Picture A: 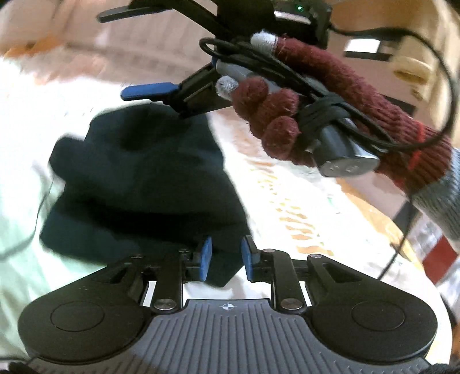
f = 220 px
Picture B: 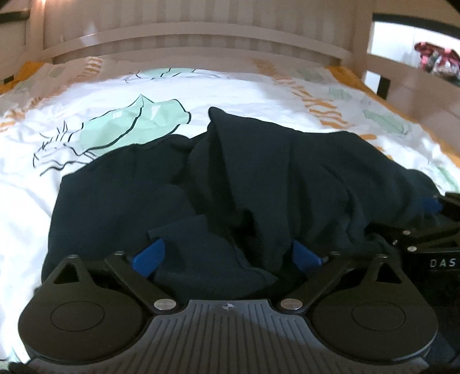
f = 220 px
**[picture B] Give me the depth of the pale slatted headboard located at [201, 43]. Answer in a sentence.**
The distance between the lens and the pale slatted headboard located at [201, 43] is 0.871 metres.

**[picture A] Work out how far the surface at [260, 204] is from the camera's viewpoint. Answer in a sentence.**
In camera coordinates, the surface at [260, 204] has a depth of 0.403 metres.

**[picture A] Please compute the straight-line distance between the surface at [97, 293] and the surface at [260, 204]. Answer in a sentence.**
Between the surface at [97, 293] and the surface at [260, 204], the distance is 0.361 metres.

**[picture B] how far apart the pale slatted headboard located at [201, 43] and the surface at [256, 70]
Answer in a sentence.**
A straight line from the pale slatted headboard located at [201, 43] to the surface at [256, 70] would be 0.364 metres long.

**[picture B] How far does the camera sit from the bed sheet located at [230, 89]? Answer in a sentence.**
Relative to the camera, the bed sheet located at [230, 89] sits at a depth of 0.482 metres.

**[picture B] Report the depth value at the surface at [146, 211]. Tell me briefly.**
The surface at [146, 211] sits 0.156 metres from the camera.

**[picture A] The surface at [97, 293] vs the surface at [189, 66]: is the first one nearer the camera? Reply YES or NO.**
YES.

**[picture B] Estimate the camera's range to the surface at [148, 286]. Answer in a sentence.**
The distance from the camera to the surface at [148, 286] is 0.069 metres.

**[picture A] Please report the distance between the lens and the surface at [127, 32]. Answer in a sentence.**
The distance from the camera to the surface at [127, 32] is 0.923 metres.

